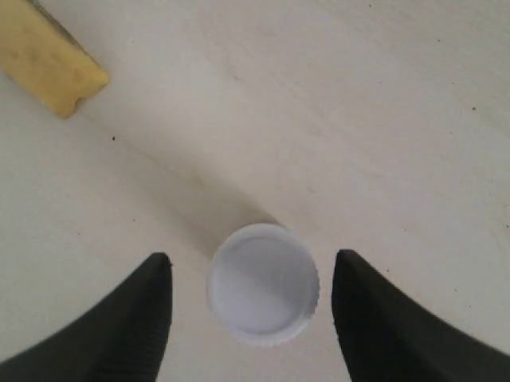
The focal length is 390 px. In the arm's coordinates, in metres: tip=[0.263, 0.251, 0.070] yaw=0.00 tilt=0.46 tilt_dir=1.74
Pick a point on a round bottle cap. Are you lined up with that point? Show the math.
Round bottle cap: at (263, 282)
Going straight down, the gripper lands at: (252, 277)
Offset right in the image ≈ 0.003 m
Offset up in the image ≈ -0.001 m
Image right, in the arm's axes = (cos(yaw), sin(yaw)) = (cos(0.00), sin(0.00)) = (1.000, 0.000)
Image up, in the arm's axes = (-sin(yaw), cos(yaw)) = (0.000, 1.000)
Move = offset right × image right + offset up × image up = 0.003 × (1.000, 0.000) + (-0.001) × (0.000, 1.000) = (0.003, -0.001) m
Goal = tip + move = (0.263, 0.251) + (0.003, -0.001) = (0.266, 0.250) m
Distance to move = √(0.003² + (-0.001)²) = 0.003 m
Lined up (within 0.02 m)? 0.003 < 0.02, so yes
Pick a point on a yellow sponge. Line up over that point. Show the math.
Yellow sponge: at (43, 59)
Going straight down, the gripper lands at: (252, 277)
Offset right in the image ≈ -0.107 m
Offset up in the image ≈ 0.093 m
Image right, in the arm's axes = (cos(yaw), sin(yaw)) = (cos(0.00), sin(0.00)) = (1.000, 0.000)
Image up, in the arm's axes = (-sin(yaw), cos(yaw)) = (0.000, 1.000)
Move = offset right × image right + offset up × image up = -0.107 × (1.000, 0.000) + 0.093 × (0.000, 1.000) = (-0.107, 0.093) m
Goal = tip + move = (0.263, 0.251) + (-0.107, 0.093) = (0.156, 0.344) m
Distance to move = √((-0.107)² + 0.093²) = 0.142 m
Already lined up (within 0.02 m)? 0.142 ≥ 0.02, so no
